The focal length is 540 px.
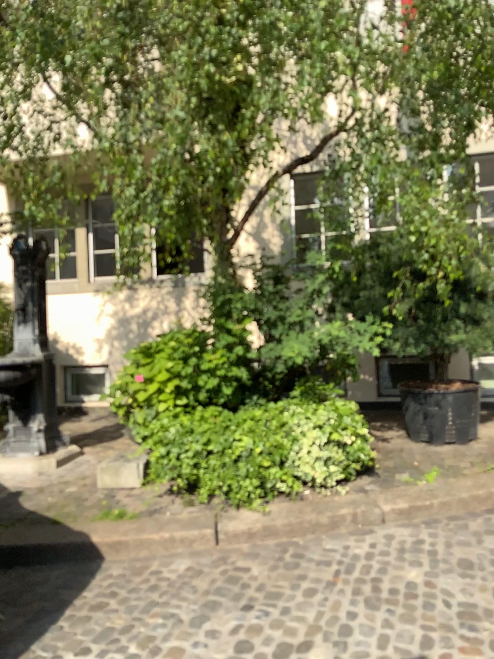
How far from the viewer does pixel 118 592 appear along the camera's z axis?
2.82m

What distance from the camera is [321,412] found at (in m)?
3.89

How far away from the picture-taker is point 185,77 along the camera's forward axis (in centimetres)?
309

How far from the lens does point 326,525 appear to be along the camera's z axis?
11.5 feet

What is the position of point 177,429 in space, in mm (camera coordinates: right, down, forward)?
(-506, 734, 3869)

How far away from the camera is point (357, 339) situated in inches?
175

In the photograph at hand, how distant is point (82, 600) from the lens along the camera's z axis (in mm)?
2766

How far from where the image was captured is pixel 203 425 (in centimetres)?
388

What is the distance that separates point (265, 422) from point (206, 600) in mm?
1399

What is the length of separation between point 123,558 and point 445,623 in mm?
1824

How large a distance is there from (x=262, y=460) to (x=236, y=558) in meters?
0.73

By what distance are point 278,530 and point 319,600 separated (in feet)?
2.81

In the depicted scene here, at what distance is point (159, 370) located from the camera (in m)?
4.21

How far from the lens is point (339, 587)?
8.95 ft

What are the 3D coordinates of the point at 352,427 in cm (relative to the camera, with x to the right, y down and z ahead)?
(78, 75, 404)

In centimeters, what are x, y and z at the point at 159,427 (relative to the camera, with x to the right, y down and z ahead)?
(-65, 73, 394)
